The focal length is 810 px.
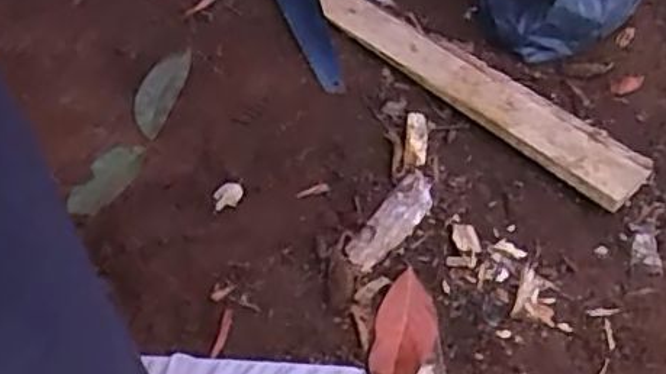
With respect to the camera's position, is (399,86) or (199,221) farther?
(399,86)

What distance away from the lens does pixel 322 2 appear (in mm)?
1053

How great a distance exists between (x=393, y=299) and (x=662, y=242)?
0.943 feet

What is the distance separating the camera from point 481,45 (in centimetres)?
100.8

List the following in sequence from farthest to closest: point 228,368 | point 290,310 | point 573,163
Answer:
1. point 573,163
2. point 290,310
3. point 228,368

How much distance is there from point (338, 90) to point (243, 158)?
15.5 centimetres

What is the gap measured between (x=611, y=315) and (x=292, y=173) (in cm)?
34.3

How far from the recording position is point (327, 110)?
90.6cm

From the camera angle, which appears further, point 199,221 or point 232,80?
point 232,80

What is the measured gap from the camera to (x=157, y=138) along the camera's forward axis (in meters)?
0.848

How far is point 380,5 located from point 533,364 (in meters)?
0.538

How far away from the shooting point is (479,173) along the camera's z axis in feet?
2.836

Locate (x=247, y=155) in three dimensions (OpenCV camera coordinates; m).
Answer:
(-0.085, -0.032, 0.845)

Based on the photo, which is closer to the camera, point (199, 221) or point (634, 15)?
point (199, 221)

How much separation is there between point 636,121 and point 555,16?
0.547ft

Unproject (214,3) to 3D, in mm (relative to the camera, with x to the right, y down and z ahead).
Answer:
(-139, -218, 996)

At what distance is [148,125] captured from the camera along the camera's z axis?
34.03 inches

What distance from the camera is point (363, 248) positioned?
77.8 cm

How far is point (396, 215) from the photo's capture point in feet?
2.664

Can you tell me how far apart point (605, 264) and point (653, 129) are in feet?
0.733

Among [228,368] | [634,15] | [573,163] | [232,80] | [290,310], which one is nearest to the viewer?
[228,368]

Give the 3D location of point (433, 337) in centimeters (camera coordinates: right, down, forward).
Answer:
(8.9, 13.4, 71.8)

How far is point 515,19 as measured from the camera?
39.94 inches
